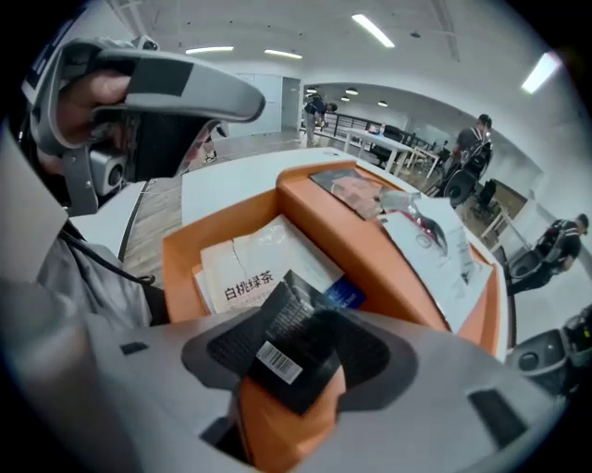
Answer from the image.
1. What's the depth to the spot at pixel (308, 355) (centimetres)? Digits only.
8.5
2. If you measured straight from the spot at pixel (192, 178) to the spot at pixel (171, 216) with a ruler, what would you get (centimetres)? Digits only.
153.8
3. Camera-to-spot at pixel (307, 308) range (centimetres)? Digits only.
9.7
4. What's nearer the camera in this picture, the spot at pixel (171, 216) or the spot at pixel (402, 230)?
spot at pixel (402, 230)
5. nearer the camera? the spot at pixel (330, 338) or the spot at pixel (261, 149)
spot at pixel (330, 338)
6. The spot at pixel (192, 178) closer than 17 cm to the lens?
no
